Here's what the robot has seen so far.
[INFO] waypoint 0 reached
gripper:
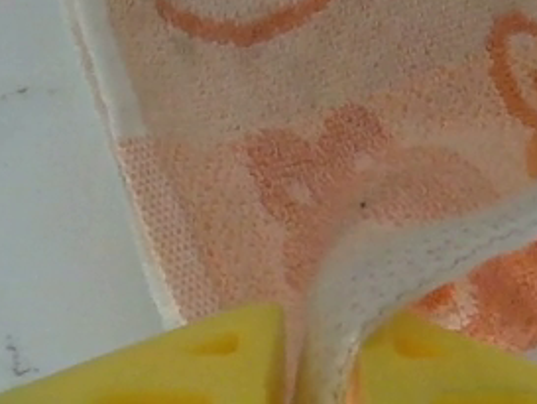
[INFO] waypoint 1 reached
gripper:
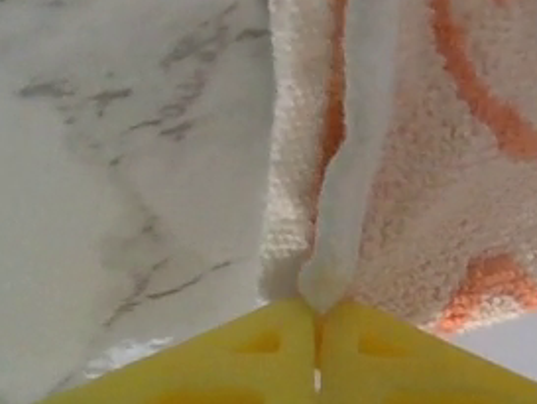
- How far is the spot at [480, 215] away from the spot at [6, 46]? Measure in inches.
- 2.8 inches
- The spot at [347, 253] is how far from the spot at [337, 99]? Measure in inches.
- 0.8 inches
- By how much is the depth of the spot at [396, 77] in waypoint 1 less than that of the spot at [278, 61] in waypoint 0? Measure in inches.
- 2.0 inches
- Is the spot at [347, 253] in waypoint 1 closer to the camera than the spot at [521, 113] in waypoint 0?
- yep
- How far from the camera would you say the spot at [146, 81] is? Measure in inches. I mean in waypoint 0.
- 6.0 inches
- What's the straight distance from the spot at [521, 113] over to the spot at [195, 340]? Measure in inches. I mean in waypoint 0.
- 3.9 inches
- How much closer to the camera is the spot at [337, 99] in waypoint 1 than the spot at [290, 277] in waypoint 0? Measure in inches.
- 2.0 inches
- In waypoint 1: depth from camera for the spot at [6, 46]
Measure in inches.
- 3.4 inches
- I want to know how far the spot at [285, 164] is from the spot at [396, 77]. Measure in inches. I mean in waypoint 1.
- 0.8 inches
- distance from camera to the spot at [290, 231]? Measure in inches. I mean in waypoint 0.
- 6.0 inches
